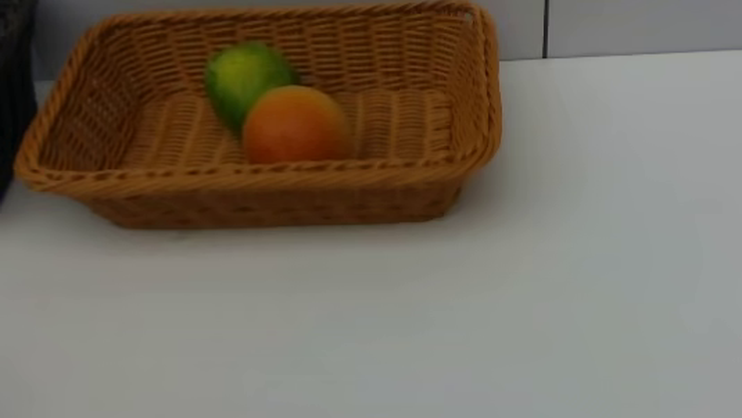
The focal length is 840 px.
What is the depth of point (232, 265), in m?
0.531
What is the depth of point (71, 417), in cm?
45.9
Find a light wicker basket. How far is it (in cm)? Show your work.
Position in the image: (262, 184)
Edges: (30, 129), (501, 106)
Span in the image = √((501 - 30)² + (129 - 106)²) = 472 px
Physical span ≈ 29.4 cm
Distance from the camera = focal length · physical span / span in the image = 840 · 29.4 / 472 = 52.3 cm
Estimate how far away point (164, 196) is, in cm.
50.6
